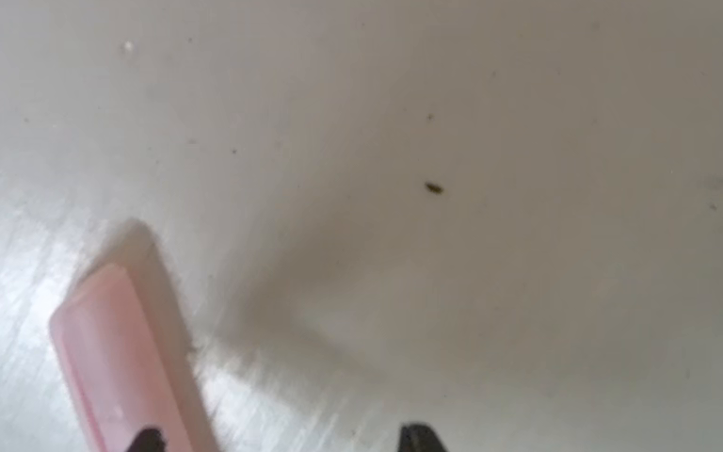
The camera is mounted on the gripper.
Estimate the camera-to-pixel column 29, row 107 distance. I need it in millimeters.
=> 97 millimetres
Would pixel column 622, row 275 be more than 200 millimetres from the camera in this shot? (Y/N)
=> N
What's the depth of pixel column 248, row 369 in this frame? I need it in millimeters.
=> 118 millimetres
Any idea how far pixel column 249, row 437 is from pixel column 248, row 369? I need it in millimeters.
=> 13 millimetres
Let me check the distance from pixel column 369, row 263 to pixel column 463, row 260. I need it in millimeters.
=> 16 millimetres
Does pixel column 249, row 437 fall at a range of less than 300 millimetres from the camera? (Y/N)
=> Y
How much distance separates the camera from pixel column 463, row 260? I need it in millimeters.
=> 115 millimetres
